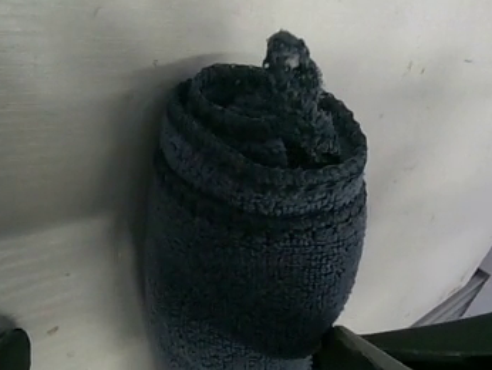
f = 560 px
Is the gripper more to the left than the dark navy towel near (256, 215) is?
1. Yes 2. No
1. Yes
